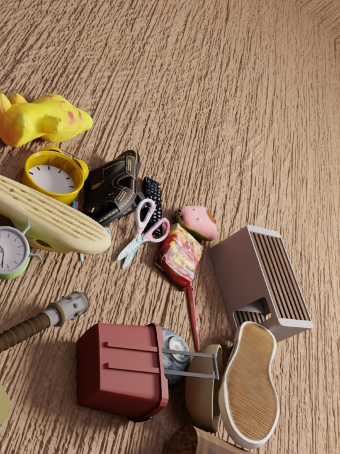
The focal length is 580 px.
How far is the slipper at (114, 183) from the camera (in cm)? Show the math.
Opposite edges: (133, 150), (104, 226)
True size across the view ~ 15.9 cm
Size in pixels = sqrt((133 - 104)**2 + (226 - 150)**2) = 81 px
Depth = focal length * true size / size in pixels = 580 * 15.9 / 81 = 113.9 cm
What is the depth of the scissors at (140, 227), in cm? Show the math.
Opposite edges: (116, 260), (168, 220)
True size across the view ~ 13.2 cm
Size in pixels = sqrt((168 - 116)**2 + (260 - 220)**2) = 66 px
Depth = focal length * true size / size in pixels = 580 * 13.2 / 66 = 116.0 cm
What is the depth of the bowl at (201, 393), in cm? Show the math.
Opposite edges: (211, 344), (207, 431)
True size across the view ~ 15.4 cm
Size in pixels = sqrt((211 - 207)**2 + (431 - 344)**2) = 87 px
Depth = focal length * true size / size in pixels = 580 * 15.4 / 87 = 102.7 cm
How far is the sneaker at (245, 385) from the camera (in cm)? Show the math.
Opposite edges: (249, 321), (248, 448)
True size across the view ~ 23.4 cm
Size in pixels = sqrt((249 - 248)**2 + (448 - 321)**2) = 127 px
Depth = focal length * true size / size in pixels = 580 * 23.4 / 127 = 106.9 cm
